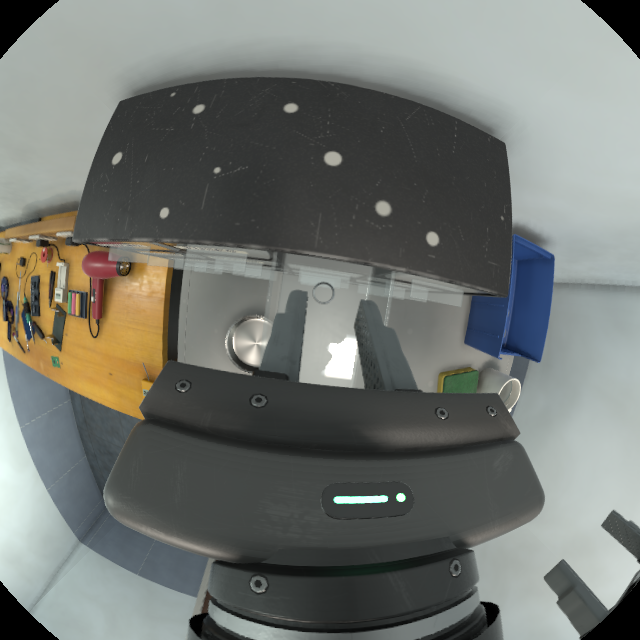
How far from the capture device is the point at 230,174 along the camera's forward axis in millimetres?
147

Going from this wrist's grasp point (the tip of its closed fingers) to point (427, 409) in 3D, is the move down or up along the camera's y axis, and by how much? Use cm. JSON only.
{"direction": "down", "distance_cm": 3.2}

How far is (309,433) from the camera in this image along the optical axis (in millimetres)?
52

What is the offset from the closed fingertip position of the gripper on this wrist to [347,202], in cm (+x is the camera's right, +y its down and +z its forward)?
(1.1, -7.2, 0.2)

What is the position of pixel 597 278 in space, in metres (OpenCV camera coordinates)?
(0.824, -0.123, 0.396)

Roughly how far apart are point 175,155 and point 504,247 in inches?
10.93

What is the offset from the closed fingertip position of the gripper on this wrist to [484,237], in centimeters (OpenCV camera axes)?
(12.5, -6.0, 1.0)

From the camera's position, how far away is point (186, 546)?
27 millimetres

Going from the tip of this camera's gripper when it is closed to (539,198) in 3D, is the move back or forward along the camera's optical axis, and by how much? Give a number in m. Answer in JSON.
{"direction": "forward", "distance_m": 0.079}

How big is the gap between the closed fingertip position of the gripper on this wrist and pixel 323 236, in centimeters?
4.8

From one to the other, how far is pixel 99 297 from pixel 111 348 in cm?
14.7

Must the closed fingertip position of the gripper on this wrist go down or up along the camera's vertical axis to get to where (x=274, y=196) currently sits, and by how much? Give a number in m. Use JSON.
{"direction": "up", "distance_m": 0.076}

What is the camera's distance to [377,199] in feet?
0.508

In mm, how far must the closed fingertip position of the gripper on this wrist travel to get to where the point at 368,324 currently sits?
35

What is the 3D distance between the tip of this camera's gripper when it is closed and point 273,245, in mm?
56

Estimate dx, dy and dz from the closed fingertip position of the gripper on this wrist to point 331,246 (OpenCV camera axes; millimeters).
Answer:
(0, -41, 5)

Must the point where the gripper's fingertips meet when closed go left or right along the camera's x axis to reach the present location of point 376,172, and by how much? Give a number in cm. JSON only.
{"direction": "right", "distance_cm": 3.3}

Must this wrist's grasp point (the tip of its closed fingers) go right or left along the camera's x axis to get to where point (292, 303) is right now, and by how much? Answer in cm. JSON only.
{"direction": "left", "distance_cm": 2.2}

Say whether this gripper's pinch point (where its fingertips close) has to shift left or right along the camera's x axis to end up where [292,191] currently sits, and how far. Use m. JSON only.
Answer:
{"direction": "left", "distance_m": 0.026}

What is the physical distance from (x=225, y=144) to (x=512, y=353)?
2.004 ft
